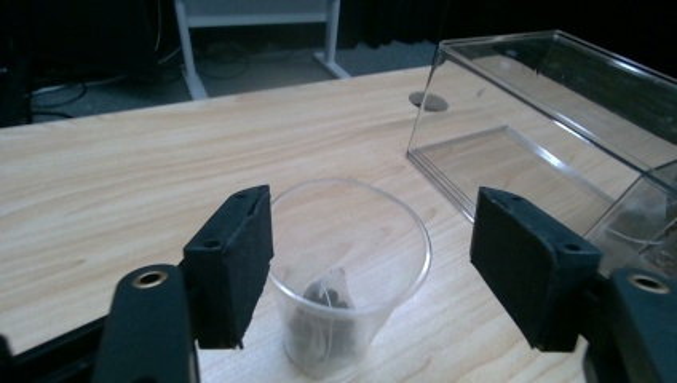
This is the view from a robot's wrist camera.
(1) how about pixel column 487, row 131, is it farther than 500 mm from the camera
Format: JSON
Solution: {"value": false}
(2) Of pixel column 305, row 118 and pixel column 141, row 27, which has the smaller depth? Format: JSON
Solution: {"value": "pixel column 305, row 118"}
(3) Could you work out the distance between pixel column 87, row 29 and pixel column 446, row 99 (millimetres)? Format: JSON
Solution: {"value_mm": 1545}
(4) Answer this for the image: pixel column 248, row 161 closer to the camera than pixel column 87, row 29? Format: JSON
Solution: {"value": true}
(5) How far off is pixel column 27, row 43 from whoever took this picture (millimetres)? Format: JSON
Solution: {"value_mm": 1382}
